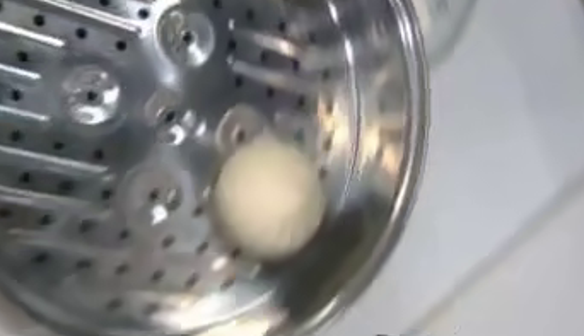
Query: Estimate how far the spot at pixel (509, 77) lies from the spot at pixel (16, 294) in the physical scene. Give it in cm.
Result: Just about 59 cm.
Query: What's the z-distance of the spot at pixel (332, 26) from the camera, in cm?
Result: Roughly 42 cm from the viewpoint.
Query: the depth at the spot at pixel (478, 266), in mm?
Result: About 671 mm from the camera.
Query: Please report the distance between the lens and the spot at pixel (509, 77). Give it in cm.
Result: It's 69 cm away.
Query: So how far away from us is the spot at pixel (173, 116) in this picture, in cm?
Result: It's roughly 36 cm from the lens.
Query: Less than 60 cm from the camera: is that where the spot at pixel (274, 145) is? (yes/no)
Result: yes
